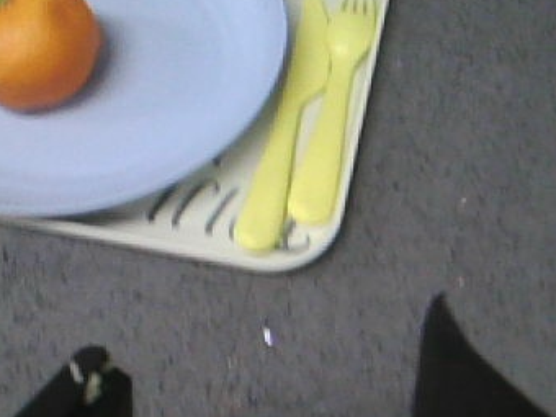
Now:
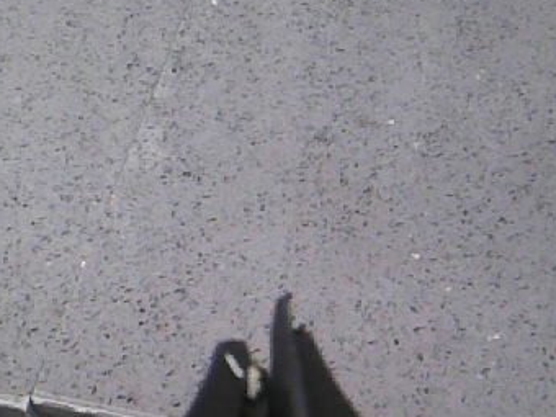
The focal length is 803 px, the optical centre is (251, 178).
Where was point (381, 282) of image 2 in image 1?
out of view
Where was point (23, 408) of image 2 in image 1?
out of view
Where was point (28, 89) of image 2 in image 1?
out of view
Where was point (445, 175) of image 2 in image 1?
out of view
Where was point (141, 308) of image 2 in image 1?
out of view
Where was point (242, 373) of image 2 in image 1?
on the gripper
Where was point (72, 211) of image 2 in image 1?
out of view
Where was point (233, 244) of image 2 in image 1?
out of view
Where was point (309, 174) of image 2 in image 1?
out of view
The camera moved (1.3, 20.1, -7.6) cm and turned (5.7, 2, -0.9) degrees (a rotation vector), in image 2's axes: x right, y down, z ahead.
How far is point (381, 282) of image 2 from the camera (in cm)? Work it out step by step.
In image 1: out of view, so can't triangulate
Estimated depth ≈ 32.0 cm
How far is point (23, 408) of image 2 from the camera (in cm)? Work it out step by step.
In image 1: out of view, so can't triangulate
Estimated depth ≈ 29.0 cm
